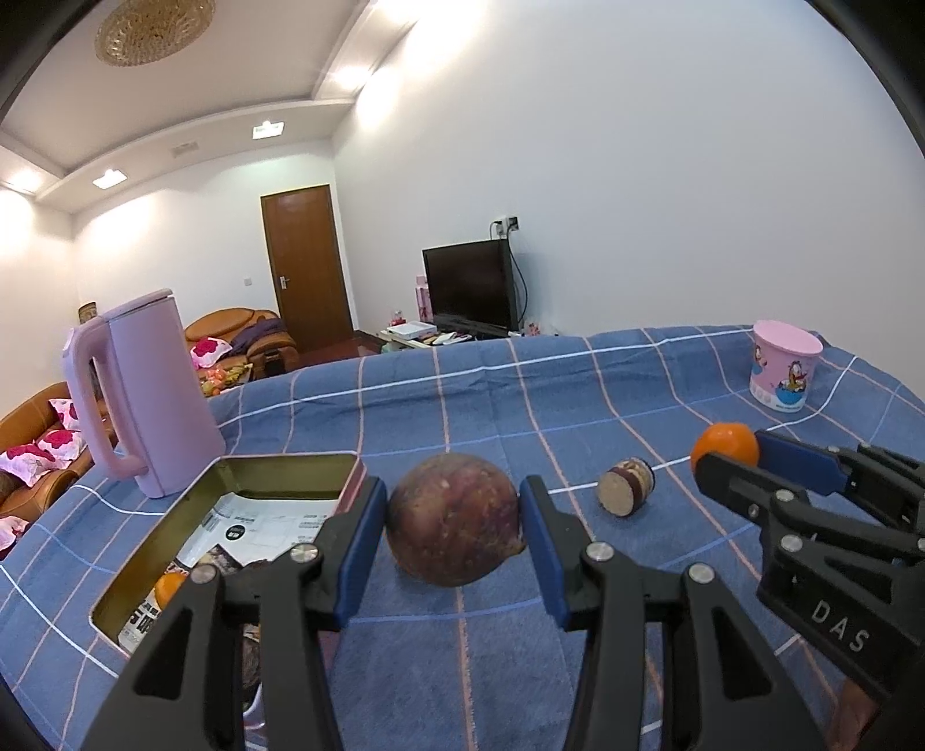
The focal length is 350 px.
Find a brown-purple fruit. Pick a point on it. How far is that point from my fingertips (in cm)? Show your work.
Where the fingertips would meet: at (452, 487), depth ≈ 13.1 cm
Brown-purple fruit: at (452, 519), depth ≈ 10.3 cm
Forward = object depth - fingertip depth = 10.3 - 13.1 = -2.8 cm
Right of the fingertips ≈ 0.0 cm
Down from the fingertips ≈ 0.3 cm
Distance = sqrt(forward^2 + right^2 + down^2) = sqrt((-2.8)^2 + 0.0^2 + 0.3^2) = 2.8 cm
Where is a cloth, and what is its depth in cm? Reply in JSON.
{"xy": [521, 405], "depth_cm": 36.3}
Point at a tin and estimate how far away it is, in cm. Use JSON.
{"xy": [243, 468], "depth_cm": 26.2}
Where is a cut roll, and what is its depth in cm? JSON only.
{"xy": [626, 491], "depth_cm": 20.5}
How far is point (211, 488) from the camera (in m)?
0.245
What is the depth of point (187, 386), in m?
0.313
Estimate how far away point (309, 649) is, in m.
0.047
